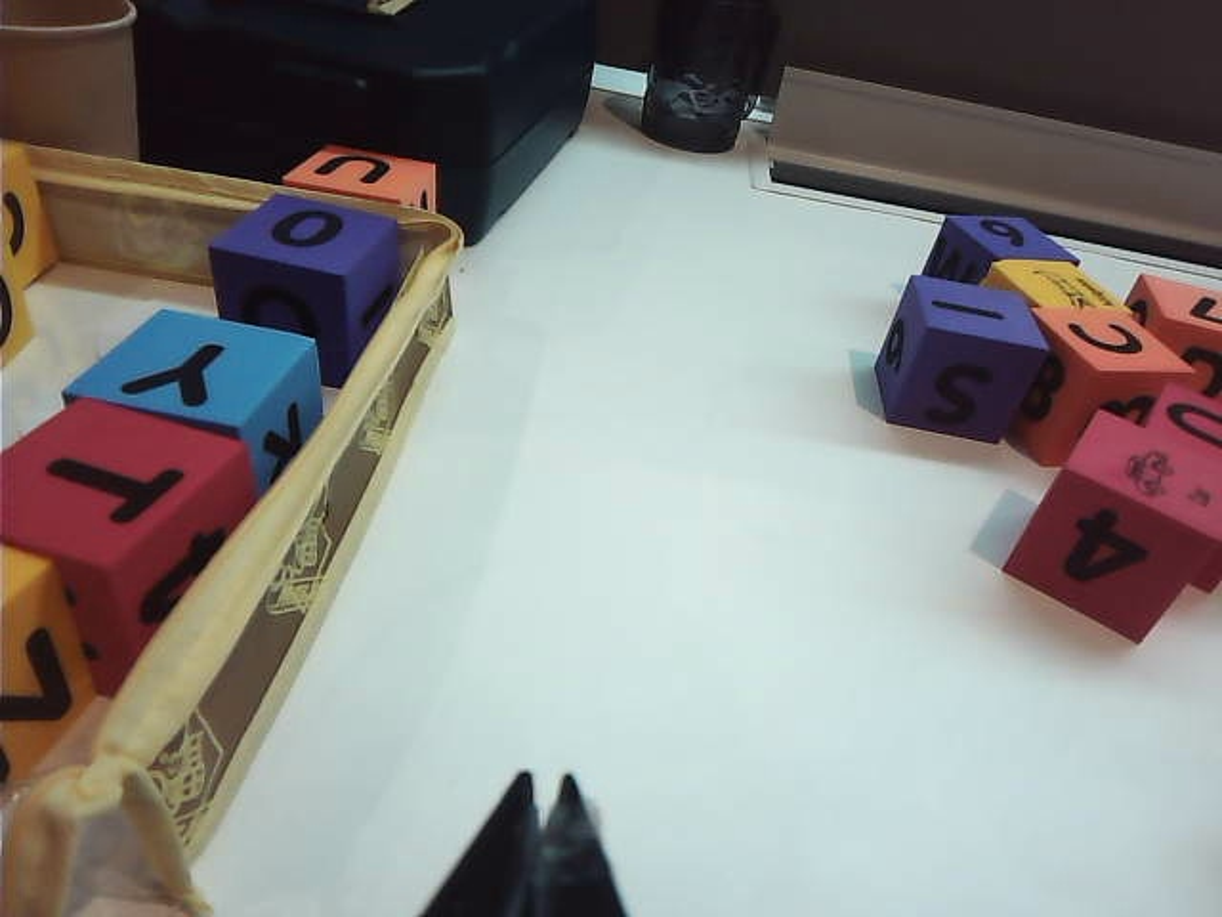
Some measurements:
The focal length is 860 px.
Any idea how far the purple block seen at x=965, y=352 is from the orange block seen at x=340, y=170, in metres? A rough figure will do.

0.28 metres

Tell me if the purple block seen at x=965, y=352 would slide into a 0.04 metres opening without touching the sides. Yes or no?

no

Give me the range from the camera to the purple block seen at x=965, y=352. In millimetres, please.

362 millimetres

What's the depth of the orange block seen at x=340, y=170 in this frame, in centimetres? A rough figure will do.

38 centimetres

